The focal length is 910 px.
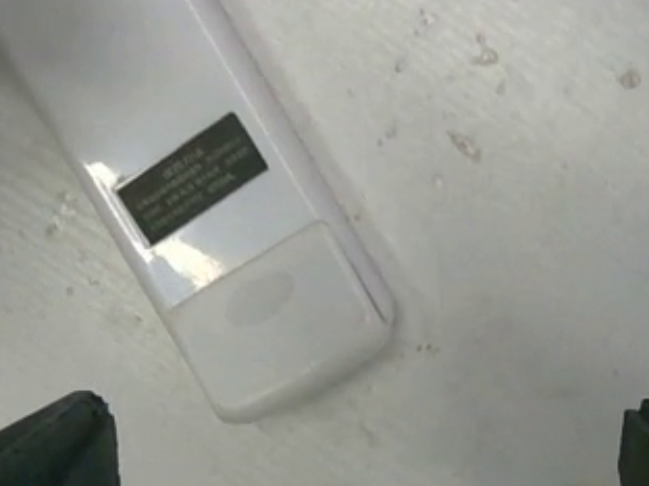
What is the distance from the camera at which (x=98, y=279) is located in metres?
0.257

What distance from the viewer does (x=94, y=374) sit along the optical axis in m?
0.258

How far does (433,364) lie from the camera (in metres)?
0.240

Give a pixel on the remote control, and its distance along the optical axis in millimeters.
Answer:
(186,156), 232 millimeters

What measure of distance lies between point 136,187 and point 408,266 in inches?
2.88

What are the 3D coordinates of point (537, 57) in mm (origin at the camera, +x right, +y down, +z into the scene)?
(55, -48, 232)

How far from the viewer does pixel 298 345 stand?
0.227 meters

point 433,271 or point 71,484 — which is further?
point 433,271

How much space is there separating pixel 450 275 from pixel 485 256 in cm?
1.1

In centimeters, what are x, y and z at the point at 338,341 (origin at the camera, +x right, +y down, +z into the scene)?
(0.4, 2.5, 22.6)

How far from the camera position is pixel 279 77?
0.245 metres

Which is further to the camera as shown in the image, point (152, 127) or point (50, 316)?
point (50, 316)

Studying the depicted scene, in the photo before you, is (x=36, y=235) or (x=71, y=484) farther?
(x=36, y=235)

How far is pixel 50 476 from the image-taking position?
0.119 meters

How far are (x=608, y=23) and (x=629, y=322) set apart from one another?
7.7cm

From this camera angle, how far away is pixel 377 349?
230 mm

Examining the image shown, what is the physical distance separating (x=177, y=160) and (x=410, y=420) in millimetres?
92

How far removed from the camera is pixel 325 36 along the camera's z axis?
0.242 m
